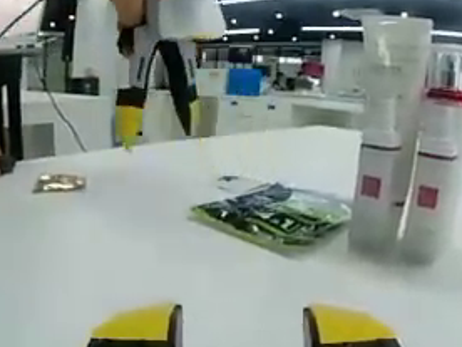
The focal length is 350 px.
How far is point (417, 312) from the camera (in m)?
0.182
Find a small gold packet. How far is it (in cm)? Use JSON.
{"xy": [52, 183], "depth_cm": 37.9}
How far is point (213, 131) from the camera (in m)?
3.738
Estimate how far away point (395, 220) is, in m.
0.267
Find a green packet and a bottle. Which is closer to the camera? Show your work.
Green packet: at (275, 217), depth ~ 32.3 cm
Bottle: at (434, 195), depth ~ 22.5 cm
Depths: 22.5 < 32.3
Closer: bottle
